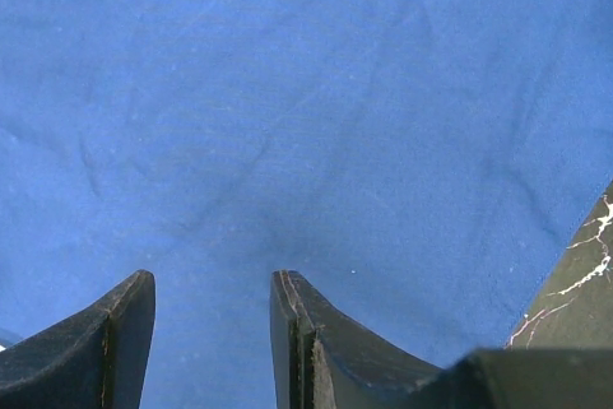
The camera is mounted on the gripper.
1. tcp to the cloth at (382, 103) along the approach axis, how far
11.1 centimeters
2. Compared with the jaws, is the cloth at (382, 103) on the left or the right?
right
